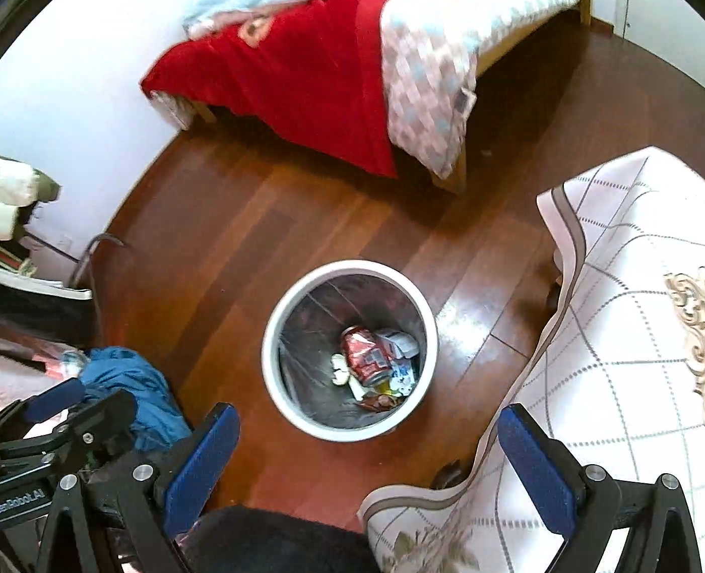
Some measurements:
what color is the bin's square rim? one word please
white, though it's round
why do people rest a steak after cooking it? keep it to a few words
so it keeps its juices
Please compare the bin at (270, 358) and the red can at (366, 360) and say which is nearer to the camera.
the bin
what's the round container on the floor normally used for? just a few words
holding trash
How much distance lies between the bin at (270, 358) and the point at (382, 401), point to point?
~9.3 inches
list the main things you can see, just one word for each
bin, can, bed, blanket, tablecloth, floor, gripper
